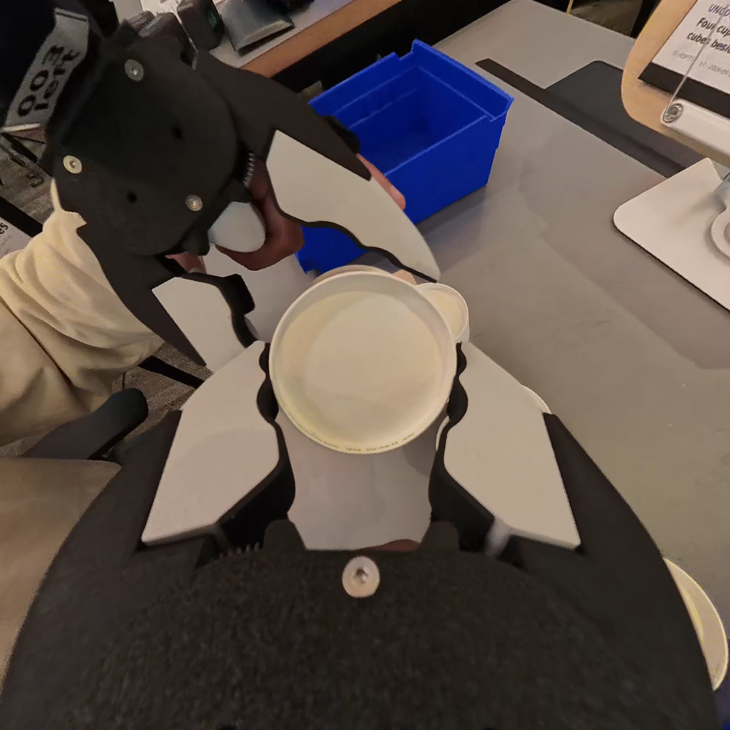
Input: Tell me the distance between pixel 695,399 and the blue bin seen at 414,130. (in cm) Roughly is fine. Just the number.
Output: 52
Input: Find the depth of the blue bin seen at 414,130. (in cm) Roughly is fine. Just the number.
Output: 50
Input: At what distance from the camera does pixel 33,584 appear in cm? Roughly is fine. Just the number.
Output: 27
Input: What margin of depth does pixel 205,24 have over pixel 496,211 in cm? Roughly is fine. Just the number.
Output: 16
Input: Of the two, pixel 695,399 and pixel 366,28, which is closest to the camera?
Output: pixel 695,399
